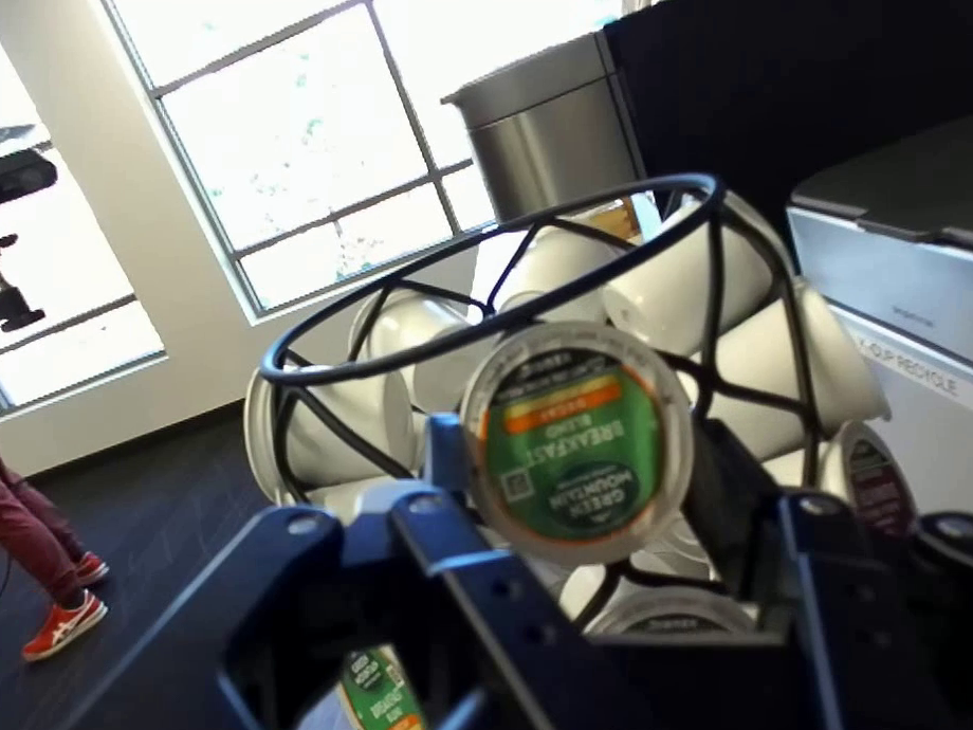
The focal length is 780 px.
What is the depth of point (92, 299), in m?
4.420
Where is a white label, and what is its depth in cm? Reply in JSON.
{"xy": [930, 377], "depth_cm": 30.1}
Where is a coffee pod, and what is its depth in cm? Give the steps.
Pixel: (577, 426)
Edge pixels: (562, 322), (595, 562)
Size in the image = sqrt((595 - 562)^2 + (562 - 322)^2) = 242 px
Actual size: about 4.9 cm
Distance = focal length * actual size / size in the image = 780 * 4.9 / 242 = 15.8 cm
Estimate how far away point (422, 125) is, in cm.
387.1
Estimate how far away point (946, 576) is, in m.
0.113
